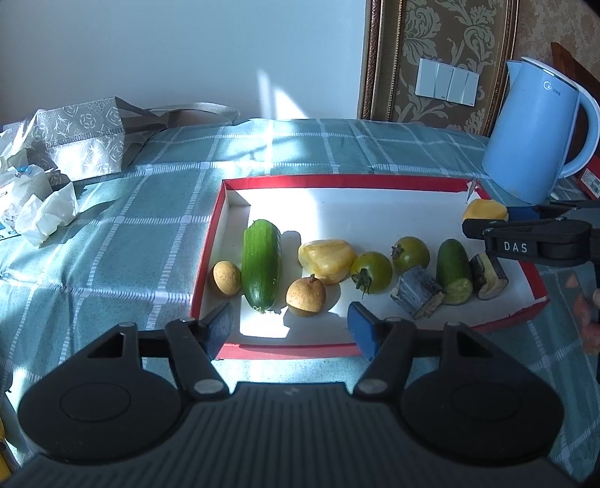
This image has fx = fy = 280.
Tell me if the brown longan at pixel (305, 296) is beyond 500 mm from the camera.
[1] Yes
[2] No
2
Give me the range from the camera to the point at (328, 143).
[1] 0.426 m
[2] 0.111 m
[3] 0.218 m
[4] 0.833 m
1
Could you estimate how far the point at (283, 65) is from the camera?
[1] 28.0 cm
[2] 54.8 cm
2
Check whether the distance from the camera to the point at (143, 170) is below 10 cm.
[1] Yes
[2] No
2
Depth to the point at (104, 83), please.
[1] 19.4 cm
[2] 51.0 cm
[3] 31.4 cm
2
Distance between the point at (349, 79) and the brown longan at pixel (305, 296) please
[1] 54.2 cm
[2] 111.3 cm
1
